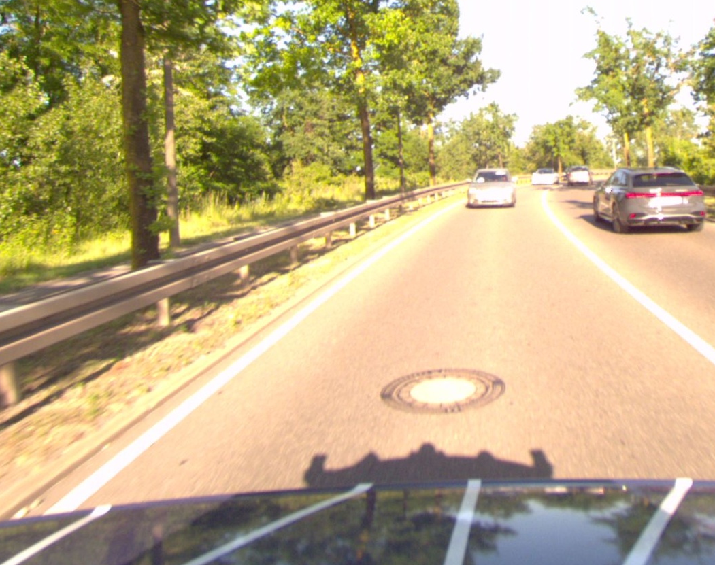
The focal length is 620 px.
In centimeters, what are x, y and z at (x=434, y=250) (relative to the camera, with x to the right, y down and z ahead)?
(159, -62, 1231)

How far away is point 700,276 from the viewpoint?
26.6 feet

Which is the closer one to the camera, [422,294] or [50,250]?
[422,294]

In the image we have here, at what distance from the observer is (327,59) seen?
1786cm

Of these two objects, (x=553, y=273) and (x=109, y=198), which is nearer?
(x=553, y=273)

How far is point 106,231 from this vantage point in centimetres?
2033

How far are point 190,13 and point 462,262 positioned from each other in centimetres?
571

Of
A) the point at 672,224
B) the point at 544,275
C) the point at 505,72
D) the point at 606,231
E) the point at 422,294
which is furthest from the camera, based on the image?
the point at 505,72

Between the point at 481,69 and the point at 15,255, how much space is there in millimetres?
24247

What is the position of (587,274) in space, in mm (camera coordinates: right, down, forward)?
(3420, -84, 8809)

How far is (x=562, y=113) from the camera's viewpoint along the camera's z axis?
72123 mm

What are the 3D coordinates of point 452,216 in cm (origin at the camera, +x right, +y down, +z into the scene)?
(315, -209, 1982)

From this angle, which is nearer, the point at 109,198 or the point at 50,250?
the point at 50,250

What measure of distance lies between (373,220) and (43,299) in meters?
7.94

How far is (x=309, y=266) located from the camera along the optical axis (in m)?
10.9

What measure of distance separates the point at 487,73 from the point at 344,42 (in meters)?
12.0

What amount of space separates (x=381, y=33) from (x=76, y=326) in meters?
15.5

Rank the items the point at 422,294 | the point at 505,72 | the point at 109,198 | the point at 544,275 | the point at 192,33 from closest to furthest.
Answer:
the point at 192,33
the point at 422,294
the point at 544,275
the point at 109,198
the point at 505,72

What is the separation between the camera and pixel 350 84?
19.5 metres

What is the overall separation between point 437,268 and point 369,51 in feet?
34.0

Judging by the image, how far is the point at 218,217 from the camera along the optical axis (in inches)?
817

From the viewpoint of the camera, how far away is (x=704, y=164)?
97.3 ft

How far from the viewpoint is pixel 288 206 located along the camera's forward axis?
25698 millimetres
